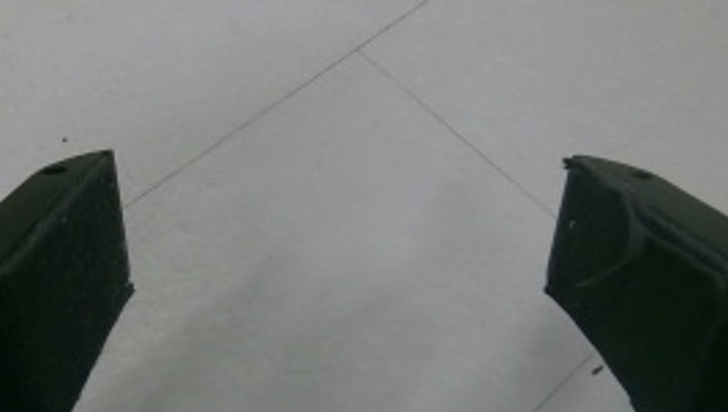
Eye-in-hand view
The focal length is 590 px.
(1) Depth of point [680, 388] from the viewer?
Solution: 79 millimeters.
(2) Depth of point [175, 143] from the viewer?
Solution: 145 millimeters.
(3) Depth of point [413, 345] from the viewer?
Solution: 126 millimeters.
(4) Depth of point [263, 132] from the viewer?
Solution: 149 millimeters.
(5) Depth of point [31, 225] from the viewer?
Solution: 75 millimeters.
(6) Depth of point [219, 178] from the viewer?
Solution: 141 millimeters.
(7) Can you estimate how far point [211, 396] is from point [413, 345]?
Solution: 43 millimeters.
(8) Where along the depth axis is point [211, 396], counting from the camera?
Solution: 116 millimeters.
